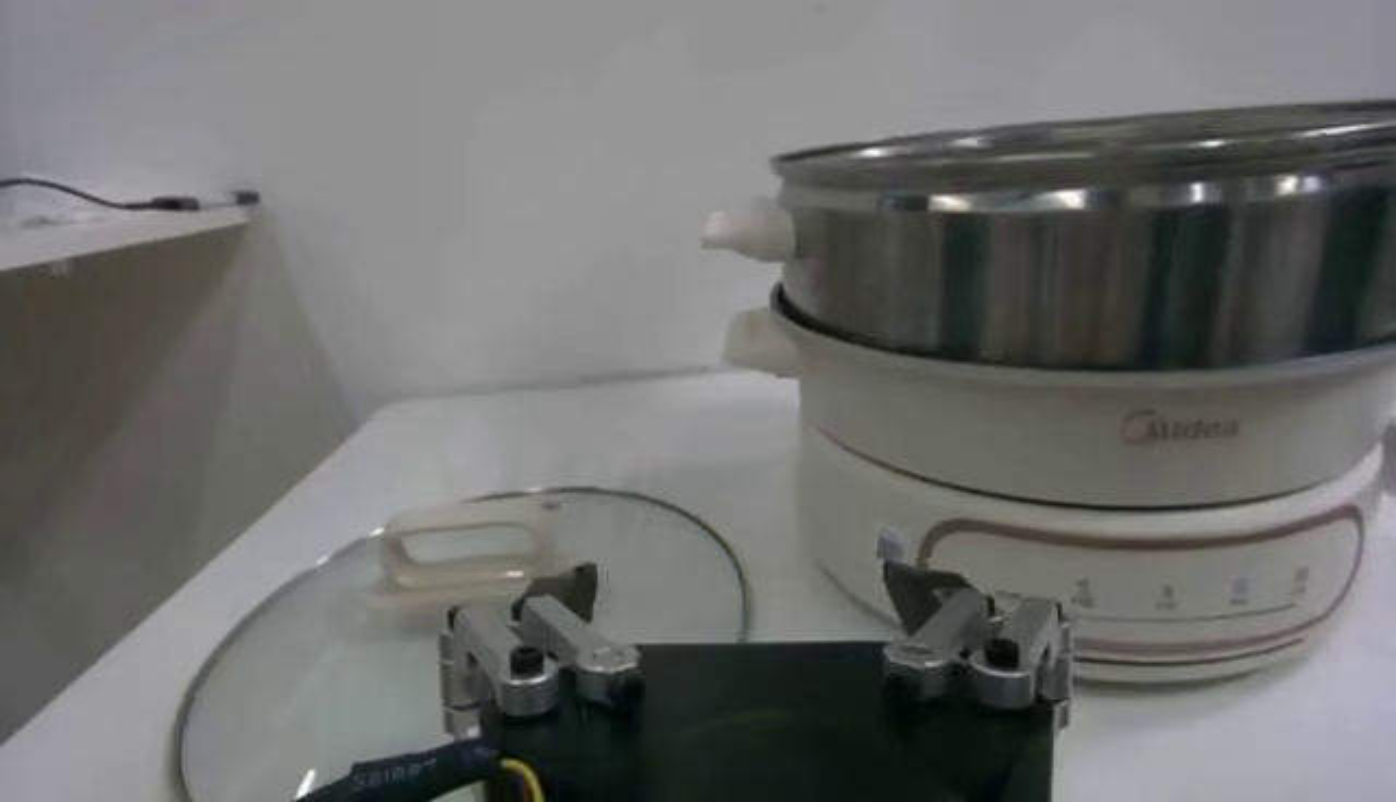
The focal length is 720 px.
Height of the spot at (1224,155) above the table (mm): 218
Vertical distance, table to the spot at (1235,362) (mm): 152
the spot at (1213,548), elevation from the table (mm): 78
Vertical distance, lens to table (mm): 241
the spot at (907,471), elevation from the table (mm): 92
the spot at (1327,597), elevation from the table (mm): 44
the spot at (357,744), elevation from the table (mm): 0
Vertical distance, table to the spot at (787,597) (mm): 0
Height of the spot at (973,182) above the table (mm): 214
